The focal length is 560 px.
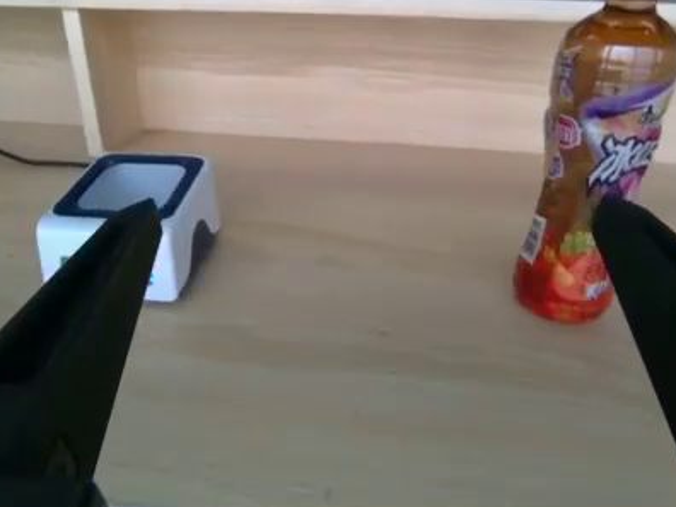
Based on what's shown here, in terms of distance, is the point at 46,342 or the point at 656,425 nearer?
the point at 46,342

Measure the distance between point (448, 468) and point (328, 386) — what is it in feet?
0.261

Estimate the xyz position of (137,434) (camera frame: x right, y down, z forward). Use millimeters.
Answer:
(-102, 92, 285)

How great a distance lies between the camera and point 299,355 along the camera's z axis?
1.115ft

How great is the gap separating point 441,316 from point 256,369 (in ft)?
0.430

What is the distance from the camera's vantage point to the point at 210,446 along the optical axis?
281 mm

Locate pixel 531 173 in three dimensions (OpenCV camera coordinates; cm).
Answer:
(19.3, -8.0, 55.3)

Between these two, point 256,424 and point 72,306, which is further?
point 256,424

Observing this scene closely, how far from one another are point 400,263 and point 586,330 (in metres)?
0.140

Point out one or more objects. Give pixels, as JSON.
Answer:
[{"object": "bottle", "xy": [598, 154]}]

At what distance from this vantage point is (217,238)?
45.5 centimetres

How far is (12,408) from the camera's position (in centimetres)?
7.1

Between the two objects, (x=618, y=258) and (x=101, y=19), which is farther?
(x=101, y=19)

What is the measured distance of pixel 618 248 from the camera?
0.370 ft

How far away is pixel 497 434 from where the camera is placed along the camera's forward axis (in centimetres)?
29.5

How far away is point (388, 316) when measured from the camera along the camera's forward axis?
379 mm

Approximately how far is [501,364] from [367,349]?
0.268 ft

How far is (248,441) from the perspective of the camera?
0.284 metres
